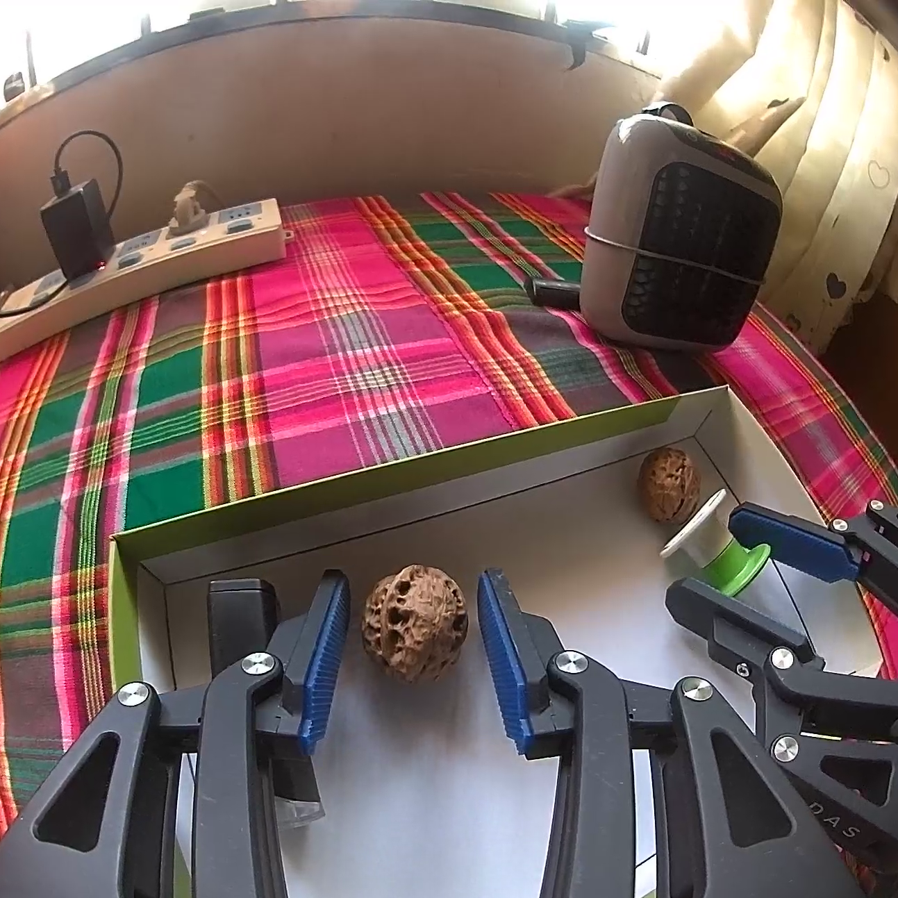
the walnut at <413, 619> real width (inches): 1.1
d(the walnut at <413, 619>, the power strip at <244, 236>) (inches): 10.1
the walnut at <413, 619>/the power strip farther from lens: power strip
